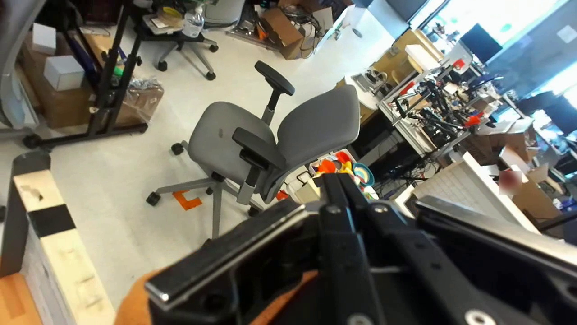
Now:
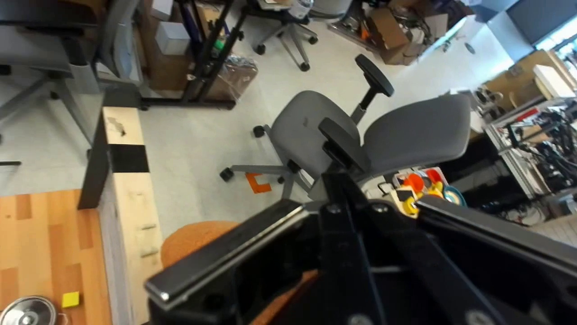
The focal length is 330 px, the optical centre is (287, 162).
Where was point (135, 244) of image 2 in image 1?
[78, 297]
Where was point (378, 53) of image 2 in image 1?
[278, 50]
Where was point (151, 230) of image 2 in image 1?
[90, 281]
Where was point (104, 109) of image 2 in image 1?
[15, 178]
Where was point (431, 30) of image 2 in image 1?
[320, 23]
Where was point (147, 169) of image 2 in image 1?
[73, 225]
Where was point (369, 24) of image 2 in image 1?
[264, 25]
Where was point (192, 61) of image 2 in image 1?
[91, 92]
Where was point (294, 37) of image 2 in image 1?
[194, 48]
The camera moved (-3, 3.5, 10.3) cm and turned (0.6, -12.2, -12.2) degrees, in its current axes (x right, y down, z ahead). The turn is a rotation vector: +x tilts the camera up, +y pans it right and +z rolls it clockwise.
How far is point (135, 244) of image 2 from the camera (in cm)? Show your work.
In image 1: (78, 297)
Lens distortion: small
Without the rotation = (78, 297) rotated by (-0.6, 12.2, 12.2) degrees = (144, 251)
Parallax in x = 144 - 135 = 9 px, too small to triangulate
Depth ~ 44.9 cm
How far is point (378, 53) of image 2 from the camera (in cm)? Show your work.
In image 1: (278, 50)
Lens distortion: small
Without the rotation = (278, 50) rotated by (-0.6, 12.2, 12.2) degrees = (373, 59)
Parallax in y = 59 - 53 = 6 px, too small to triangulate
Depth ~ 345.0 cm
